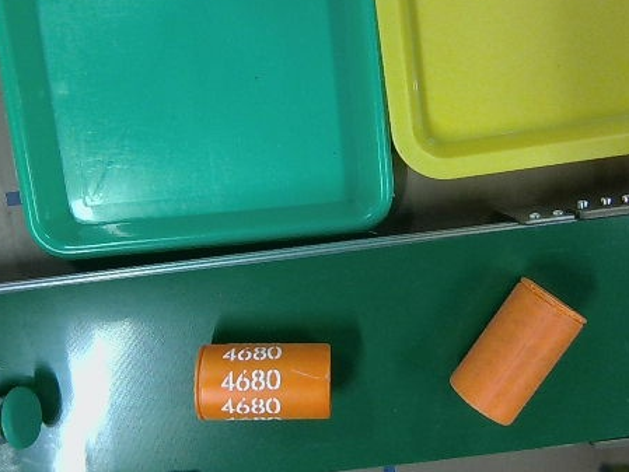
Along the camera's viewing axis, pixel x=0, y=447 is 438 mm out.
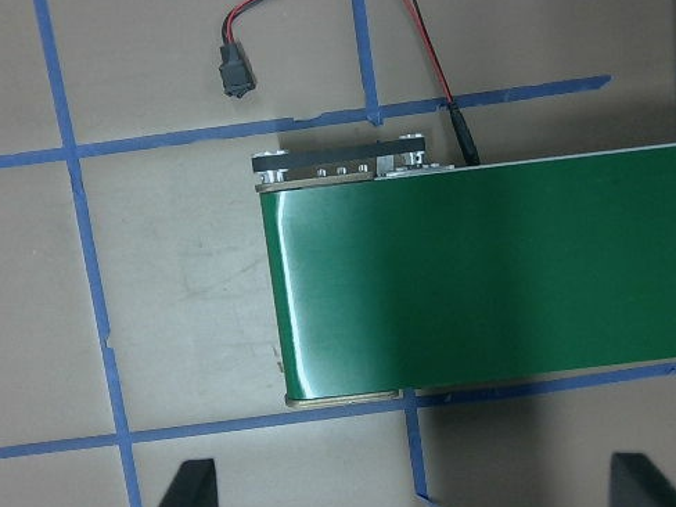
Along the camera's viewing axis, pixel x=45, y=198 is 516 mm out.
